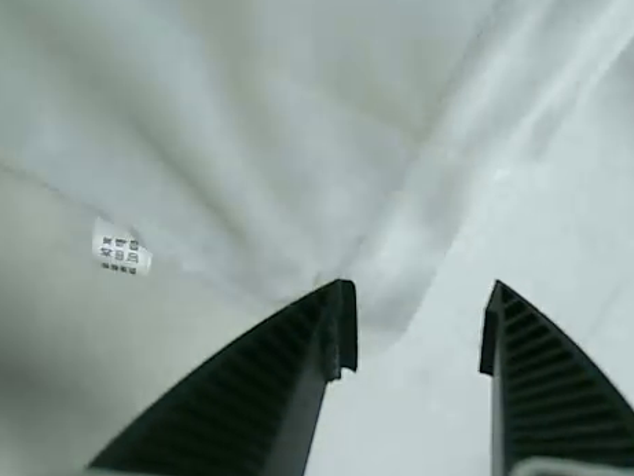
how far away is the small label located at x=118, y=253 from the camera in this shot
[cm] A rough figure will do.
18 centimeters

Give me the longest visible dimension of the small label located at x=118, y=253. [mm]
18 millimeters

